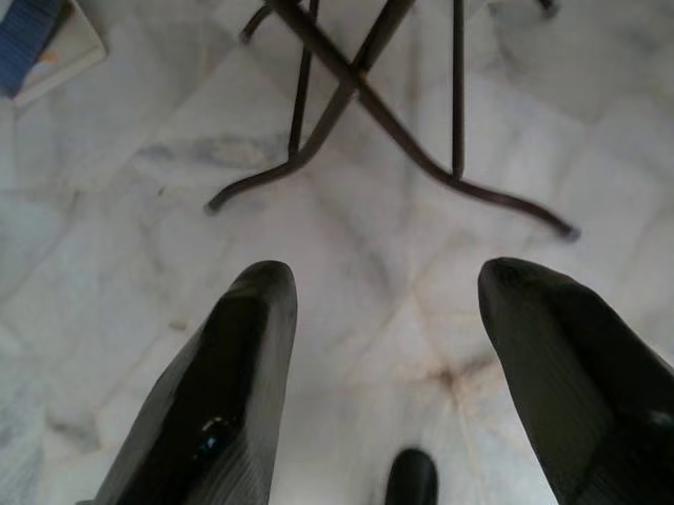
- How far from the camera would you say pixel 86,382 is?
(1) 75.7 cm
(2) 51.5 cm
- 1
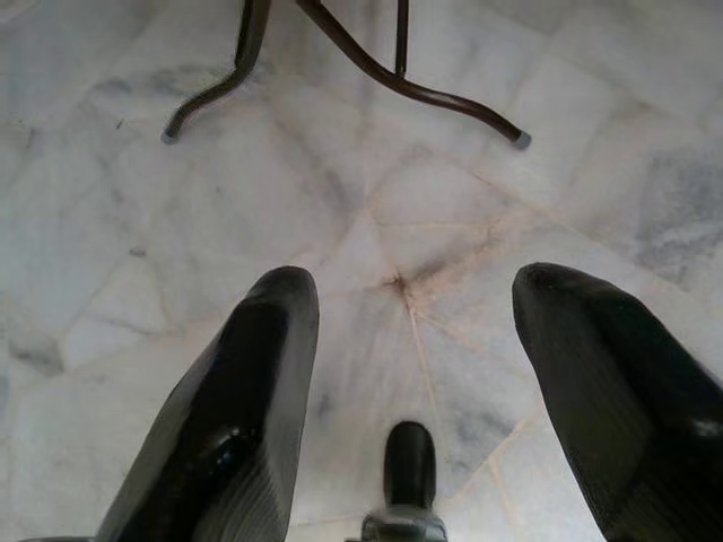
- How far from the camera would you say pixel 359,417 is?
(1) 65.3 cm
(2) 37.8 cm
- 1
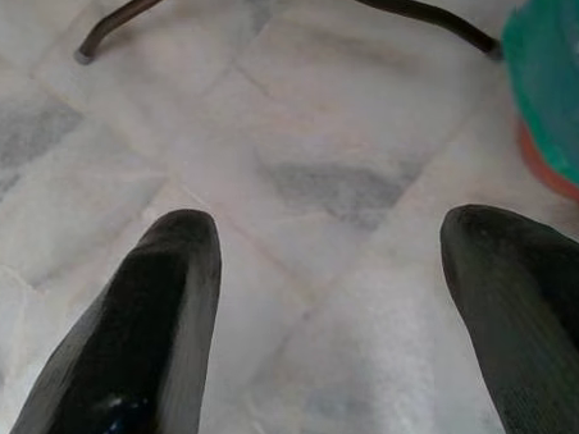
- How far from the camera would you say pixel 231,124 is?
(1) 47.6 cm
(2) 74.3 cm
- 2
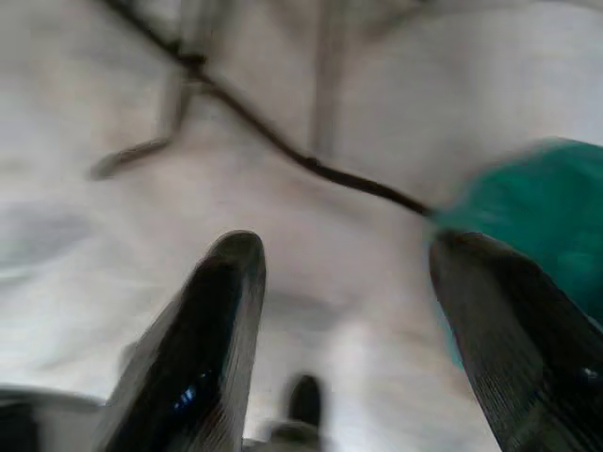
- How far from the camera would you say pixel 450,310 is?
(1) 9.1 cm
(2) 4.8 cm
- 1
